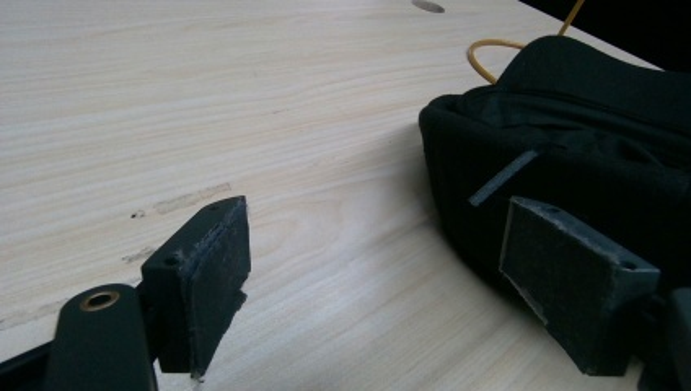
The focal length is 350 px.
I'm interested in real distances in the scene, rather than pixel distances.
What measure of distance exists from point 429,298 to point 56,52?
0.31 metres

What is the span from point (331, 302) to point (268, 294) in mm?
29

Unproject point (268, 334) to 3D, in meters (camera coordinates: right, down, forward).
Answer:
(-0.031, 0.057, 0.144)

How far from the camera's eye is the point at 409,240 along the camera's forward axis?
193 mm

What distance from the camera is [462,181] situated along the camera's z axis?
0.18 metres

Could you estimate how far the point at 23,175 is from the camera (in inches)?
6.92

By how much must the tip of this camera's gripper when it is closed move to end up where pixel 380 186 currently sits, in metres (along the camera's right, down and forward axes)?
(0.012, -0.012, 0.107)

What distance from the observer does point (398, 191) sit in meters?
0.22

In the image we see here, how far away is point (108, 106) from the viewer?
22.5 centimetres

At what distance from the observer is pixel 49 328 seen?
0.13 meters

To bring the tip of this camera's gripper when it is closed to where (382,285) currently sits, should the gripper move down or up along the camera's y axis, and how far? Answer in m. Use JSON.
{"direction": "down", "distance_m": 0.037}

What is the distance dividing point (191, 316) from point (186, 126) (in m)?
0.19

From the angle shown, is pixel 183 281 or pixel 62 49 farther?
pixel 62 49

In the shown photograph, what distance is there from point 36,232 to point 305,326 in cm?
12.7

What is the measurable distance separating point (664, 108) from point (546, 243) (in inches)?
11.96

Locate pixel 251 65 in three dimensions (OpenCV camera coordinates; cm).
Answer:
(-7.7, -10.7, 29.3)

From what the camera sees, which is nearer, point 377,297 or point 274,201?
point 377,297

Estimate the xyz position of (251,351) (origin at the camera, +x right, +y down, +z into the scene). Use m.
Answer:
(-0.036, 0.061, 0.138)

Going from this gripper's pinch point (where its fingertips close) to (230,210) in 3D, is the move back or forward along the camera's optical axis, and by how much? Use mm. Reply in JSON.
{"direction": "back", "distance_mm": 27}

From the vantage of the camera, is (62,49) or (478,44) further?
(478,44)

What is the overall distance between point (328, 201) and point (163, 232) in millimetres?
86

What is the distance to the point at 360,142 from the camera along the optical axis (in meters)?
0.25

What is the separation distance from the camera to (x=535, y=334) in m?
0.17

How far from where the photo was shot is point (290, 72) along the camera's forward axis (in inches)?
11.76

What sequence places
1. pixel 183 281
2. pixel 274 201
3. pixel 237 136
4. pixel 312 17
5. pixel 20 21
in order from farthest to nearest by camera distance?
1. pixel 312 17
2. pixel 20 21
3. pixel 237 136
4. pixel 274 201
5. pixel 183 281

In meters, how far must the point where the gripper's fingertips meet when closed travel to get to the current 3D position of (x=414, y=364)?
0.07

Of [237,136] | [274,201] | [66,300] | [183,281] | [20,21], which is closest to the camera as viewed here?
[183,281]
